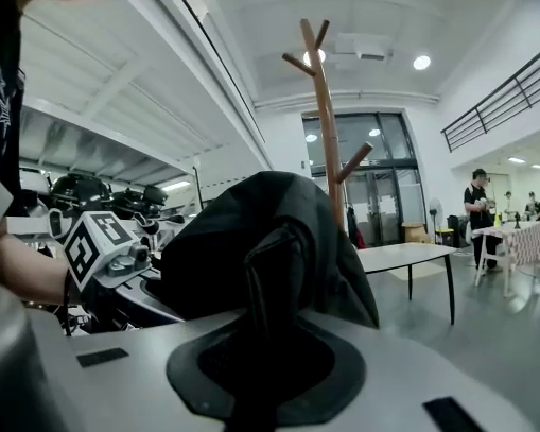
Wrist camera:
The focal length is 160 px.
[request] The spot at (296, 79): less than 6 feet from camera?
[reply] no
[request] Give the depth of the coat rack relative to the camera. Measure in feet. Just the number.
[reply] 1.0
